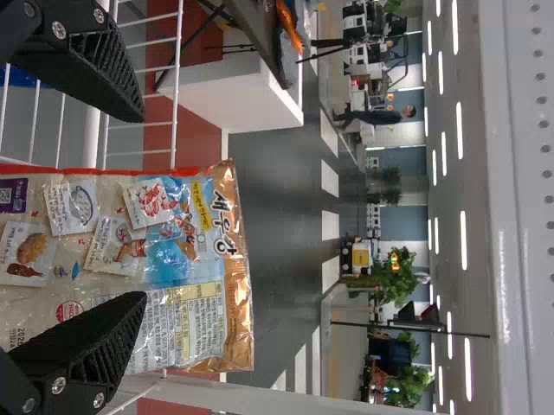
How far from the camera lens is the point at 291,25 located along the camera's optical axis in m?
1.431

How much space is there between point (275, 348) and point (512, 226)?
363.7 centimetres

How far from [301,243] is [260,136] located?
170.4 cm

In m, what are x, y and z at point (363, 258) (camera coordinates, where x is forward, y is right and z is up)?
(6.877, 1.656, -1.064)

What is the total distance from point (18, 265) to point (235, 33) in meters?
2.354

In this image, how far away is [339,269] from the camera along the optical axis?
6868 millimetres

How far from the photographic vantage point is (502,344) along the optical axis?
0.682 feet

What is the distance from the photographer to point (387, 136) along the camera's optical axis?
741.7cm

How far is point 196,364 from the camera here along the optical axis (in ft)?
0.817

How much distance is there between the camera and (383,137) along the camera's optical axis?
24.431 ft

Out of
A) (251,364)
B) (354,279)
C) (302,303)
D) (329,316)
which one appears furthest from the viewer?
(354,279)

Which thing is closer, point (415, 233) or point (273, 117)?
point (273, 117)

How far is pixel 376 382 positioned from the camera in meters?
7.346

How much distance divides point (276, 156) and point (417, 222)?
4.693m

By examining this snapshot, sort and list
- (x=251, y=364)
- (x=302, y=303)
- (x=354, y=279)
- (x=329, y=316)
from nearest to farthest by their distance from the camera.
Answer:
(x=251, y=364)
(x=302, y=303)
(x=329, y=316)
(x=354, y=279)

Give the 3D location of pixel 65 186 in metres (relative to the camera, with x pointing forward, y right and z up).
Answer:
(0.238, -0.151, 0.014)

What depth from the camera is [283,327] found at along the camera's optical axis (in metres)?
3.760

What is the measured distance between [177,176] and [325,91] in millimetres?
6038

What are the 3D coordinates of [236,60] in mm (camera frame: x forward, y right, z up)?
(1713, -222, 735)

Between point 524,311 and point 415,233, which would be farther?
point 415,233

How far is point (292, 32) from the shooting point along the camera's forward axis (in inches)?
57.15

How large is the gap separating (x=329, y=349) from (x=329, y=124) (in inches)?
152.07

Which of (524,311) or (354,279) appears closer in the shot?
(524,311)
